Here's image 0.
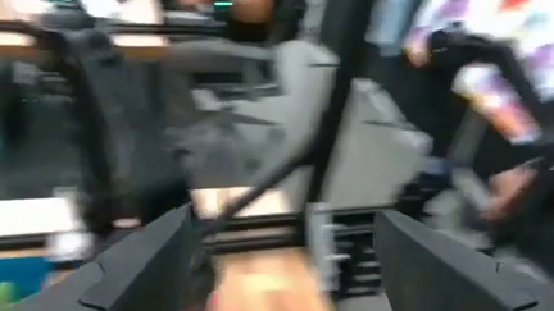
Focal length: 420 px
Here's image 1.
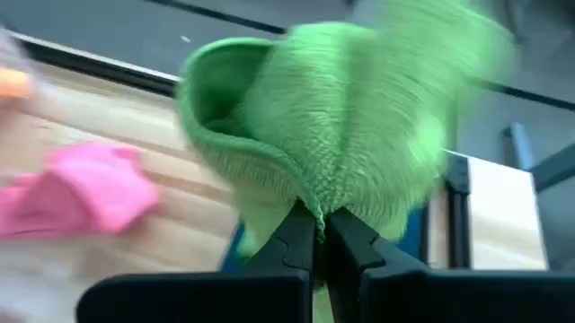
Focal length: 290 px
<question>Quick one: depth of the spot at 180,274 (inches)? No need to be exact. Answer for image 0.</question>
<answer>4 in.</answer>
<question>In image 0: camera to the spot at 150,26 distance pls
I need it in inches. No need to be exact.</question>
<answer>65 in.</answer>
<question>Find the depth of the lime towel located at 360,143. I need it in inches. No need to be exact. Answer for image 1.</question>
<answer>4 in.</answer>
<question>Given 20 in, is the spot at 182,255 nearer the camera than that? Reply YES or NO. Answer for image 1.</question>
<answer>YES.</answer>
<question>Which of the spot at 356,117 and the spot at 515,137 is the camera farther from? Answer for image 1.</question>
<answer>The spot at 515,137.</answer>
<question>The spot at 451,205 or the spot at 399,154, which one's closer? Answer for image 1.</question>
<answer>The spot at 399,154.</answer>
